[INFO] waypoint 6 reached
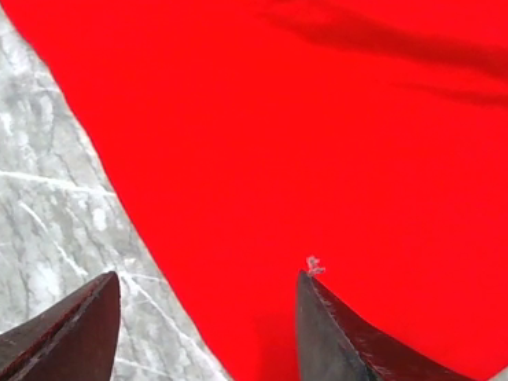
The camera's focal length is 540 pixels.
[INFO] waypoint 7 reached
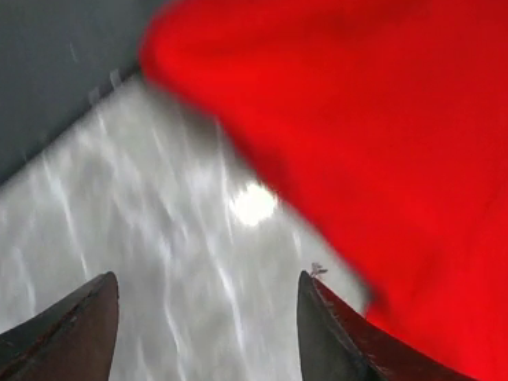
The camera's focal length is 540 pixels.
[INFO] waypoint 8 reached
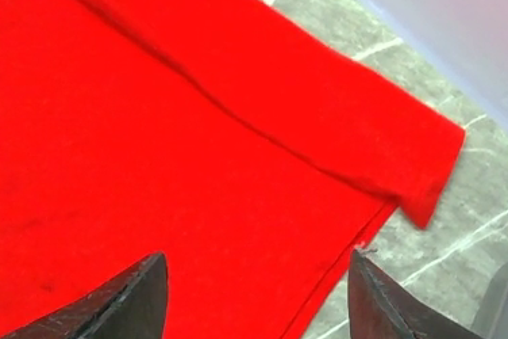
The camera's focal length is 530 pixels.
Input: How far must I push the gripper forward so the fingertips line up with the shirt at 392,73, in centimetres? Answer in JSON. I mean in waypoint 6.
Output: {"estimate_cm": 11}
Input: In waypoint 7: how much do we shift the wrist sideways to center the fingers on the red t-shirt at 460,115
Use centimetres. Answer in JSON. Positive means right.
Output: {"right_cm": 11}
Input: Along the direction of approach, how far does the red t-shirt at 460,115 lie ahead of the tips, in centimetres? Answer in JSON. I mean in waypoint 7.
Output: {"estimate_cm": 11}
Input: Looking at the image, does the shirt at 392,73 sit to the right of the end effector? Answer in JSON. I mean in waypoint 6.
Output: {"estimate": true}
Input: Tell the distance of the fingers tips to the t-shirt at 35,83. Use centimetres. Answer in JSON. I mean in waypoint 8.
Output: {"estimate_cm": 26}
